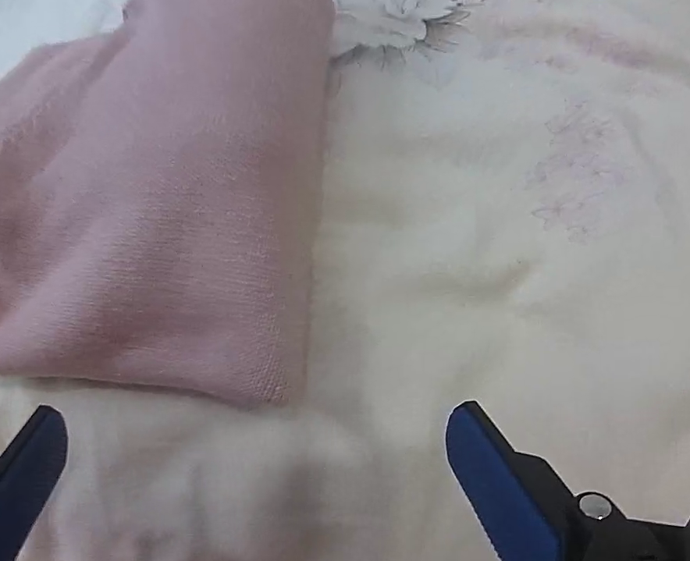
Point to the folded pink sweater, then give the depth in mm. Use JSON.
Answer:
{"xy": [161, 184], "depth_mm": 222}

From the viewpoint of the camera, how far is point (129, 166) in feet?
0.736

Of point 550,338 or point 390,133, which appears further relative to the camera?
point 390,133

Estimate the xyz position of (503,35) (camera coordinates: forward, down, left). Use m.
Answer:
(0.318, -0.183, -0.128)

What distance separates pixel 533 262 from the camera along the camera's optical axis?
0.261 m

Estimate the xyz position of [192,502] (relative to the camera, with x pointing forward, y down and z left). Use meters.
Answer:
(0.231, 0.123, 0.079)

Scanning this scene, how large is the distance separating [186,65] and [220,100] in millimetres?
32

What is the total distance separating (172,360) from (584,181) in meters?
0.263

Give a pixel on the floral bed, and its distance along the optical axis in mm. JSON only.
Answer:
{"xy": [569, 247], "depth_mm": 261}

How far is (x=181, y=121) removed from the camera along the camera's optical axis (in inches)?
9.05

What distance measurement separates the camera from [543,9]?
1.065ft

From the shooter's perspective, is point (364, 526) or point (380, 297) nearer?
point (364, 526)

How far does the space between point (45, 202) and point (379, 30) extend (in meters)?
0.262

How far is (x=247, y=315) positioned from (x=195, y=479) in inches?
3.98

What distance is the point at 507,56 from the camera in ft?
1.018

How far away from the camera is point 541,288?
256 millimetres

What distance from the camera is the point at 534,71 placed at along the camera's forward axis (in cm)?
30.5

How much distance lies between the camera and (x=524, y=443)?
229 mm
